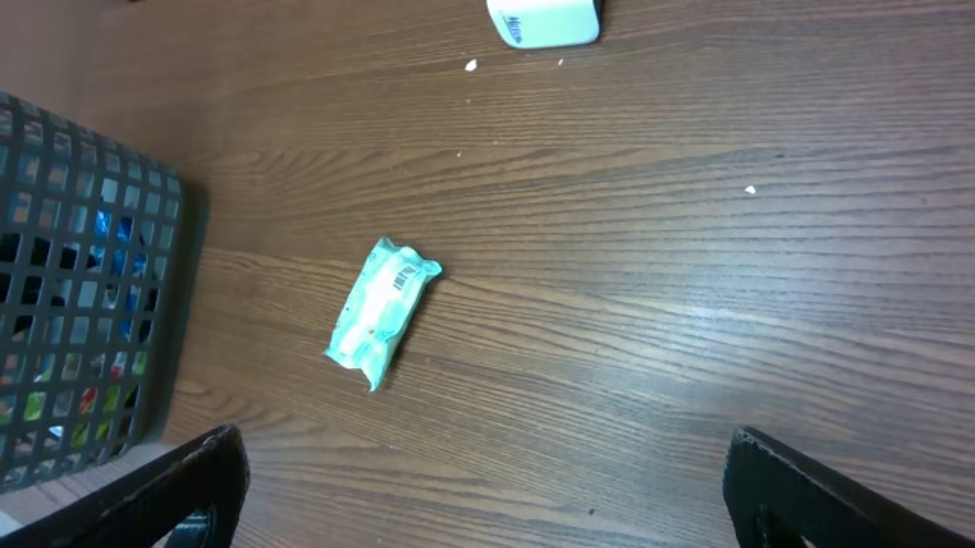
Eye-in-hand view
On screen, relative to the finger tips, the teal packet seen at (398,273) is higher.
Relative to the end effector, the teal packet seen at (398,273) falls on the left.
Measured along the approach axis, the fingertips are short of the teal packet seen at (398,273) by 33 cm.
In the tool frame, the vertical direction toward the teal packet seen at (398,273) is down.
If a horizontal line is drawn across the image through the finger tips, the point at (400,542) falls below it.
